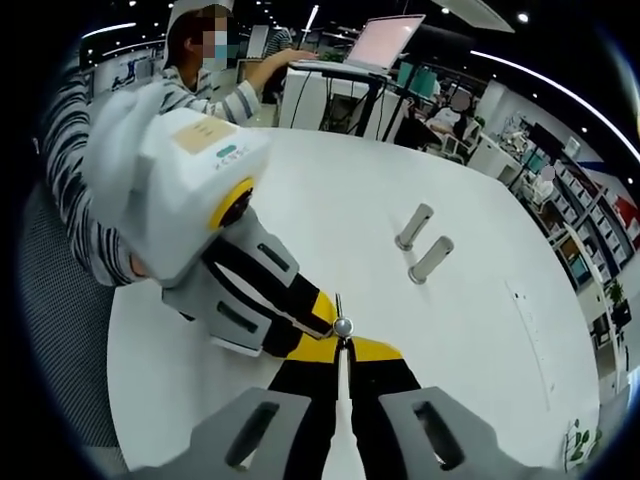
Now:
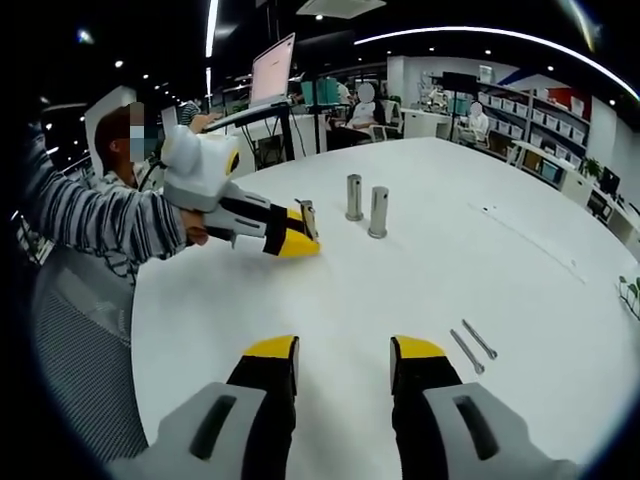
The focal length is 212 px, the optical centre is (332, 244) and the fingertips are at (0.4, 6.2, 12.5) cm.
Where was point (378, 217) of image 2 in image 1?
[427, 264]
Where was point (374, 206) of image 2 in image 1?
[430, 251]
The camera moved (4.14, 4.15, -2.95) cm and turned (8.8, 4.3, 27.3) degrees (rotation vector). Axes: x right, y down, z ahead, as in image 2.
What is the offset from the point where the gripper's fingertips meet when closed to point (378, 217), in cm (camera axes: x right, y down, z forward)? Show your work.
Same point in image 1: (427, 264)
Lens distortion: too large to triangulate
Depth ≈ 25.4 cm
Right of the camera = (x - centre x) · depth / focal length = (378 - 332) · 25.4 / 212 = 5.5 cm
Down from the camera = (y - centre y) · depth / focal length = (217 - 244) · 25.4 / 212 = -3.2 cm
Offset = (right, down, depth) - fingertips = (5.5, -3.2, 25.4) - (0.4, 6.2, 12.5) = (5.1, -9.4, 12.9) cm
Would the fingertips close on that exact spot? no
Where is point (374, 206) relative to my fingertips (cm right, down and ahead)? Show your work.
Same point in image 1: (430, 251)
Lens distortion: too large to triangulate
Depth ≈ 24.7 cm
Right of the camera = (x - centre x) · depth / focal length = (374 - 332) · 24.7 / 212 = 4.9 cm
Down from the camera = (y - centre y) · depth / focal length = (206 - 244) · 24.7 / 212 = -4.4 cm
Offset = (right, down, depth) - fingertips = (4.9, -4.4, 24.7) - (0.4, 6.2, 12.5) = (4.5, -10.6, 12.2) cm
Would the fingertips close on that exact spot? no
